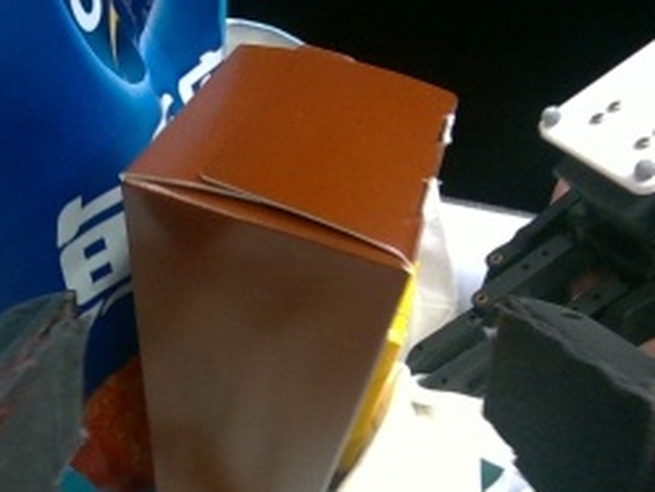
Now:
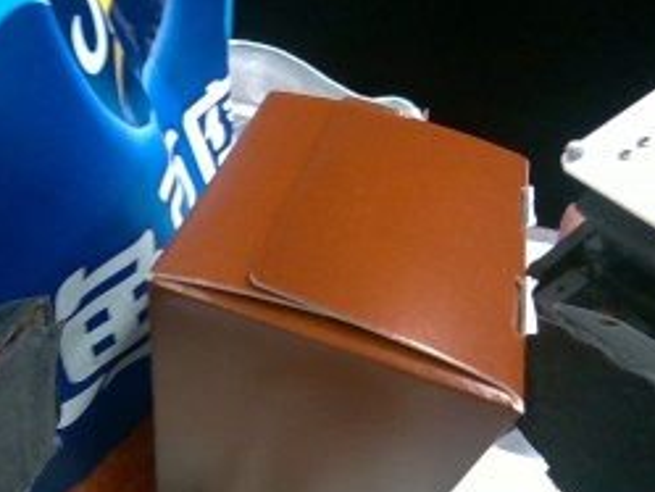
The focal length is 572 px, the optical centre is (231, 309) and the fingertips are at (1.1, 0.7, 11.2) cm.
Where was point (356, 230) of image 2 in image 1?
[295, 141]
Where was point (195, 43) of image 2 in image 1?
[189, 15]
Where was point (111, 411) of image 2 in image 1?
[110, 339]
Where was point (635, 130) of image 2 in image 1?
[607, 95]
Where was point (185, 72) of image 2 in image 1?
[180, 42]
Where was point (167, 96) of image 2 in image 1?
[162, 62]
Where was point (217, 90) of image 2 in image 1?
[210, 60]
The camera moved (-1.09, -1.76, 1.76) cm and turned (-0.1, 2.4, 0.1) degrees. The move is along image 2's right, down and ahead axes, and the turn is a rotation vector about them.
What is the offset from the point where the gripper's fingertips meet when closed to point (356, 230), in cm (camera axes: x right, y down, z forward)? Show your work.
Same point in image 1: (295, 141)
Lens distortion: small
Corrected for the turn = (295, 141) rotated by (0.1, -2.4, -0.1) degrees = (271, 140)
Shift in y = 140 - 230 = -90 px
Pixels from centre = 140 - 309 = -169 px
Depth = (focal length · move down - pixels from centre · move ahead) / shift = (572 · (-1.76) - (-169) · 1.76) / (-90) = (-1006.72 - (-297.44)) / (-90) = -709.28 / (-90) = 7.9 cm
Right of the camera = (x - centre x) · depth / focal length = (356 - 231) · 7.9 / 572 = 1.7 cm
Down from the camera = (y - centre y) · depth / focal length = (230 - 309) · 7.9 / 572 = -1.1 cm
Offset = (right, down, depth) - fingertips = (1.7, -1.1, 7.9) - (1.1, 0.7, 11.2) = (0.6, -1.8, -3.3) cm
Is that point where the fingertips would close? no
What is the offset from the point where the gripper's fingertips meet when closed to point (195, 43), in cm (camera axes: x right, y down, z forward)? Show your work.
Same point in image 1: (189, 15)
Lens distortion: small
Corrected for the turn = (189, 15) rotated by (0.1, -2.4, -0.1) degrees = (164, 13)
Shift in x = 164 - 195 = -31 px
Pixels from centre = 164 - 231 = -67 px
Depth = (focal length · move right - pixels from centre · move ahead) / shift = (572 · (-1.09) - (-67) · 1.76) / (-31) = (-623.48 - (-117.92)) / (-31) = -505.56 / (-31) = 16.3 cm
Right of the camera = (x - centre x) · depth / focal length = (195 - 231) · 16.3 / 572 = -1.0 cm
Down from the camera = (y - centre y) · depth / focal length = (43 - 309) · 16.3 / 572 = -7.6 cm
Offset = (right, down, depth) - fingertips = (-1.0, -7.6, 16.3) - (1.1, 0.7, 11.2) = (-2.1, -8.3, 5.1) cm
Is that point where the fingertips would close? no
